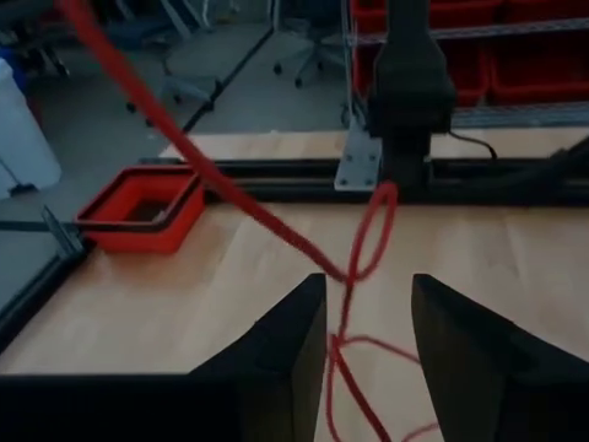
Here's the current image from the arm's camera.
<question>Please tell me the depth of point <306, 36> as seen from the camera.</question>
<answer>8.8 feet</answer>
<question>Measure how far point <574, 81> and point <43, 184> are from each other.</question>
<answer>8.5 feet</answer>
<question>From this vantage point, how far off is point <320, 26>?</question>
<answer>8.5 feet</answer>
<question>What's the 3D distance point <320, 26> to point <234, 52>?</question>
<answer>3.8 feet</answer>
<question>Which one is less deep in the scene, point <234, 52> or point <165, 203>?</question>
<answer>Point <165, 203></answer>
